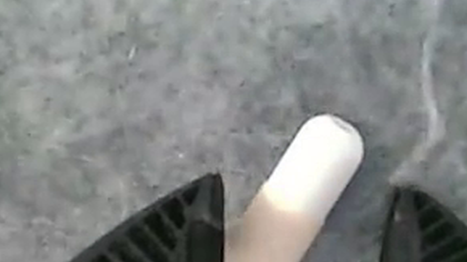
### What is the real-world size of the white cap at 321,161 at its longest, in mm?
Approx. 19 mm.

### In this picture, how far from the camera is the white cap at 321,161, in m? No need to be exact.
Approx. 0.13 m.

